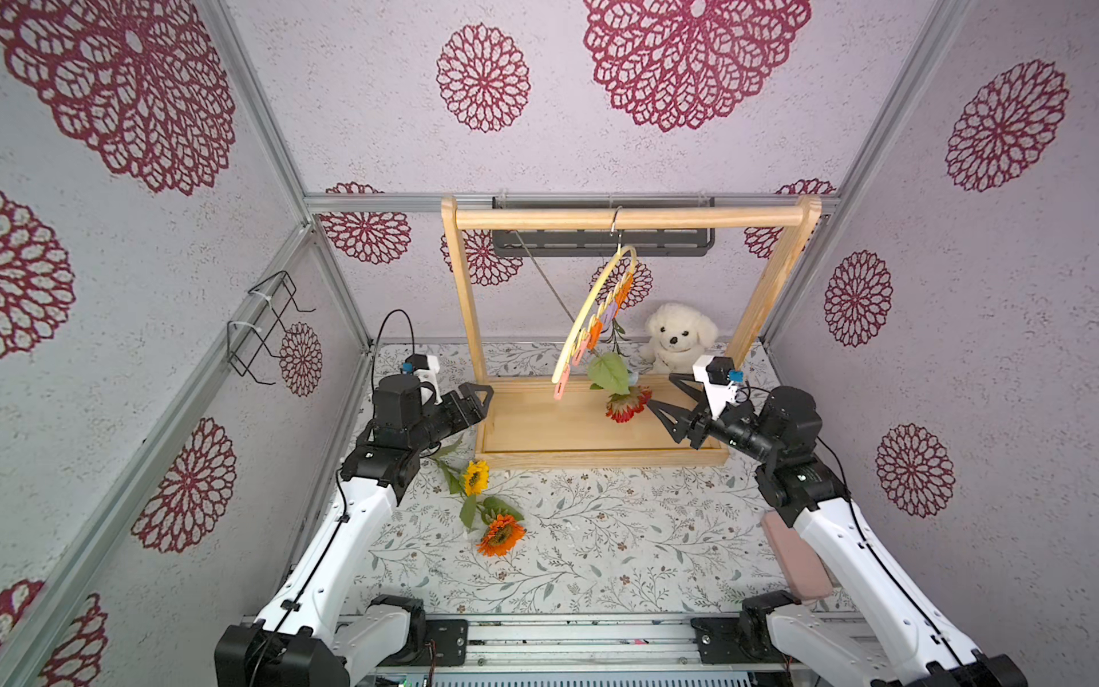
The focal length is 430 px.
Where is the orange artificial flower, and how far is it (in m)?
(504, 532), 0.844 m
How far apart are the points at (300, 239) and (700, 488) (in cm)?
103.8
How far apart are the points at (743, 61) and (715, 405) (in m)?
0.636
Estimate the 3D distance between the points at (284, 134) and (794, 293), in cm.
124.2
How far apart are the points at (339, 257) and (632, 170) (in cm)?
73.6
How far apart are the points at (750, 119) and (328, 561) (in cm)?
102.0
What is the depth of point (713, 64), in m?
0.766
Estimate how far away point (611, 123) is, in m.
0.840
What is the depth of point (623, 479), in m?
0.964
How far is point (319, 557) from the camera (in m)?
0.450
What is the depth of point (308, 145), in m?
0.865
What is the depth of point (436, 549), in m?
0.863
